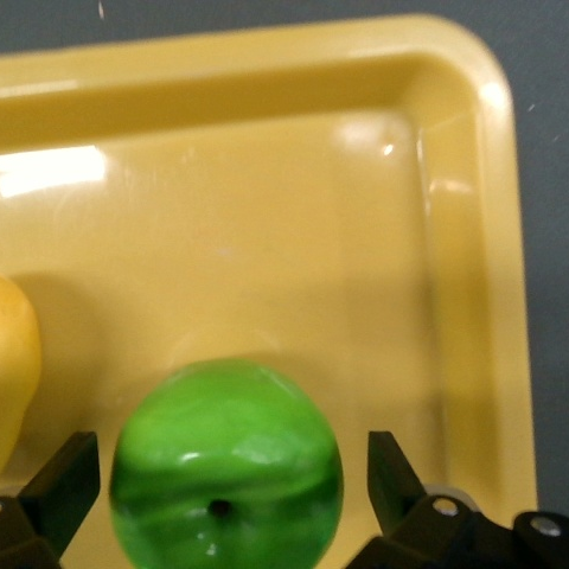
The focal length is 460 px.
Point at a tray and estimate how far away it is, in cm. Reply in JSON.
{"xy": [289, 198], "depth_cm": 19.0}
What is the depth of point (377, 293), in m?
0.196
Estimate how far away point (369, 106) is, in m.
0.187
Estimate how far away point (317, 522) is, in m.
0.135
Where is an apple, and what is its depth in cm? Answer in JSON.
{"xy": [229, 474], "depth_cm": 12.8}
